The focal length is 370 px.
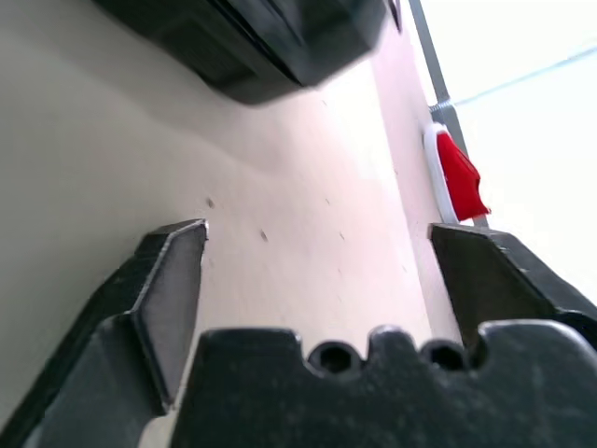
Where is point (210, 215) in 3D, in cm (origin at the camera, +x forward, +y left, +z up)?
(11.7, 2.7, 0.2)

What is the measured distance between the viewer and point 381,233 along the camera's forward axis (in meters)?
0.27

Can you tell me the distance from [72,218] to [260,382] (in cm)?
6.0

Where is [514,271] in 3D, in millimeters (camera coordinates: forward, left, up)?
(67, -40, -9)

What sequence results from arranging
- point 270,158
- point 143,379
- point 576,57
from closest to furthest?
1. point 143,379
2. point 270,158
3. point 576,57

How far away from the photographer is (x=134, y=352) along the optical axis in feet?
0.20

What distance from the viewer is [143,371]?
0.07 m

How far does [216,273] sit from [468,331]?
7.0 cm

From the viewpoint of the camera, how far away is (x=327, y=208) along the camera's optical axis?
0.20m

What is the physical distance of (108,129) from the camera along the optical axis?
94 millimetres

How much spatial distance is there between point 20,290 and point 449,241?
9.7cm

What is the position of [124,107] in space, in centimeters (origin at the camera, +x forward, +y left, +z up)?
(9.9, 4.7, 3.0)

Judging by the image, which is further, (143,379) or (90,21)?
(90,21)

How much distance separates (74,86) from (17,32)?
0.047 feet

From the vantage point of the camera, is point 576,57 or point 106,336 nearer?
point 106,336

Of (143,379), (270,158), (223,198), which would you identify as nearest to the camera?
(143,379)

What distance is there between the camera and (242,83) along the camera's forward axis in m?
0.13

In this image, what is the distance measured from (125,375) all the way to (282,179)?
11.4cm

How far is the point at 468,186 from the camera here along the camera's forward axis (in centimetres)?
51.2

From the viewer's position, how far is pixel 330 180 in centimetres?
21.0

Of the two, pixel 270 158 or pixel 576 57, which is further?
pixel 576 57

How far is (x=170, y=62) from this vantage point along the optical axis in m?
0.12

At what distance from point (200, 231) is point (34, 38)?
59mm
